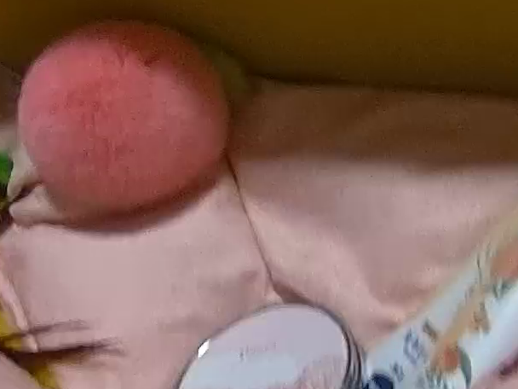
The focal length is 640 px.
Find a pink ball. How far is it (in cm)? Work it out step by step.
Position in the image: (123, 116)
Edge pixels: (31, 157), (215, 70)
Size in the image = √((215 − 31)² + (157 − 70)²) = 204 px
Real size ≈ 8.0 cm
Distance from the camera = focal length × real size ÷ size in the image = 640 × 8.0 ÷ 204 = 25.1 cm
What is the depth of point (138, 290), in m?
0.250
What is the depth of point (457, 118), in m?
0.230
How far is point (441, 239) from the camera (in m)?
0.215
